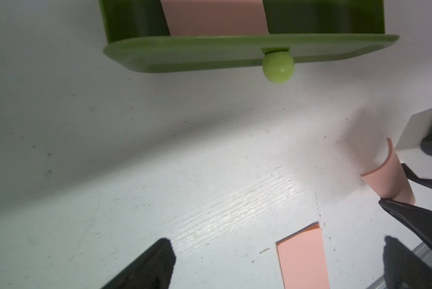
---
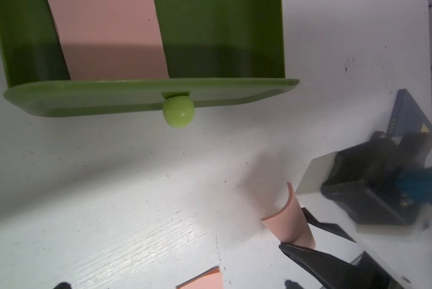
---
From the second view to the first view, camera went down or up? down
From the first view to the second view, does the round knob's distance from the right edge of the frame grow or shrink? grow
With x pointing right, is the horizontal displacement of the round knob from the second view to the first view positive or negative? positive
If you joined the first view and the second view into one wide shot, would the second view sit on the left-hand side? no
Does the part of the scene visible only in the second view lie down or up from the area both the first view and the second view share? up
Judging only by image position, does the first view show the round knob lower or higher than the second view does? higher
